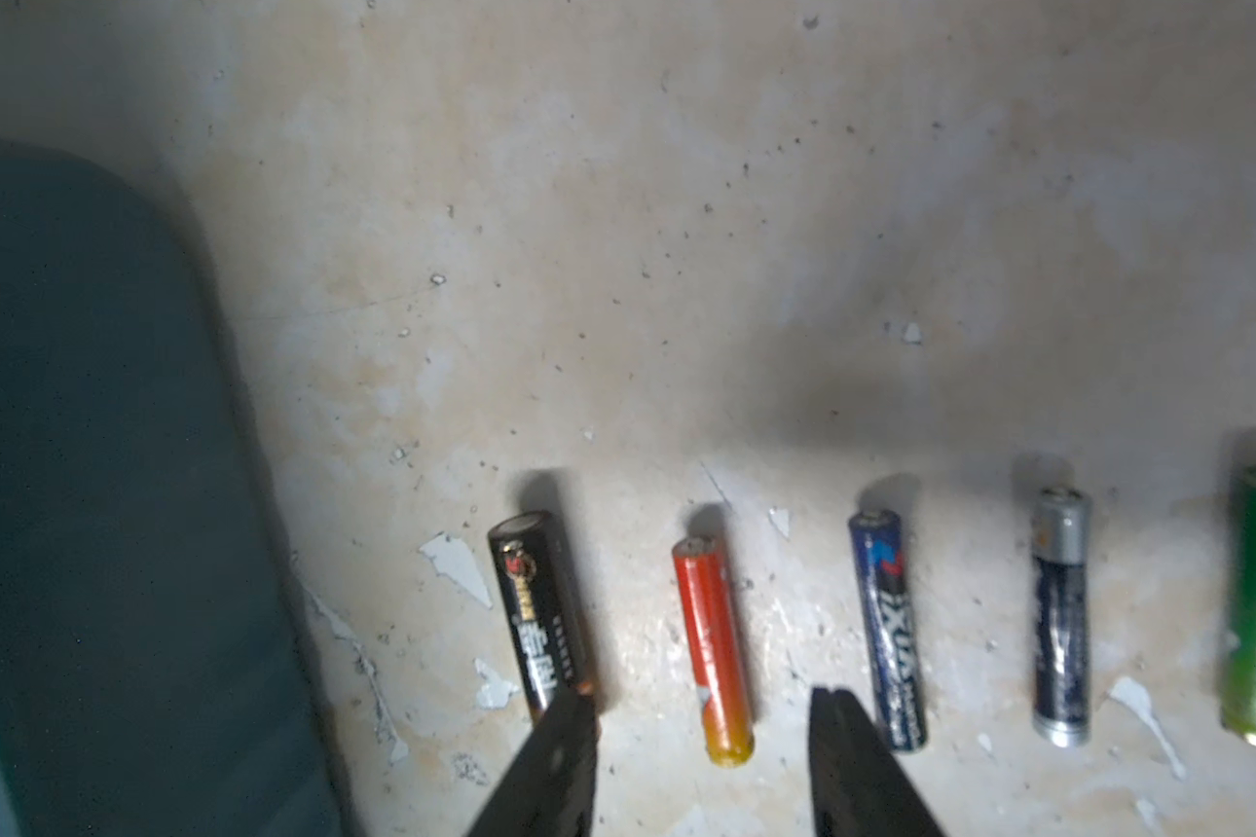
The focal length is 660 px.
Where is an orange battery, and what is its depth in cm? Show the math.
Pixel: (695, 553)
Edge pixels: (695, 537), (735, 765)
Apparent size = √((735 − 695)² + (765 − 537)²) = 231 px
Real size ≈ 4.5 cm
Depth = focal length × real size ÷ apparent size = 660 × 4.5 ÷ 231 = 12.9 cm
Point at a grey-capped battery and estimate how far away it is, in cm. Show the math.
Pixel: (1058, 517)
Edge pixels: (1060, 745), (1061, 487)
Apparent size = √((1061 − 1060)² + (745 − 487)²) = 258 px
Real size ≈ 4.4 cm
Depth = focal length × real size ÷ apparent size = 660 × 4.4 ÷ 258 = 11.3 cm
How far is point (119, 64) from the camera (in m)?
0.159
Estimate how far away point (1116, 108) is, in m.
0.109
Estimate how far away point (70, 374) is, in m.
0.123
